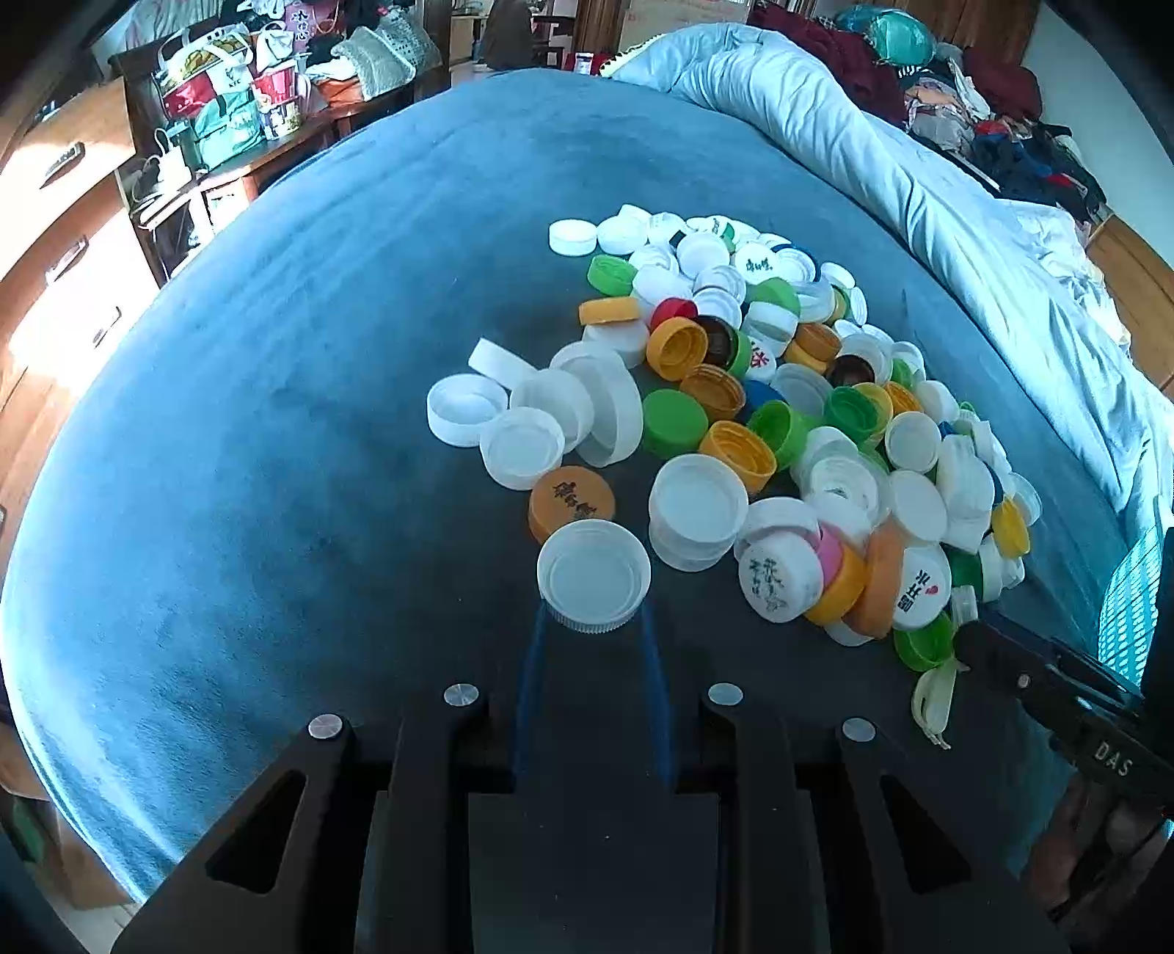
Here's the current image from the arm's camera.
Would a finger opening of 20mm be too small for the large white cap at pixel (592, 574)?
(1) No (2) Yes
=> (2)
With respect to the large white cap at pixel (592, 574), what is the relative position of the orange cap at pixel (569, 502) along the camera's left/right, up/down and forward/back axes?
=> 7mm left, then 19mm up, then 27mm forward
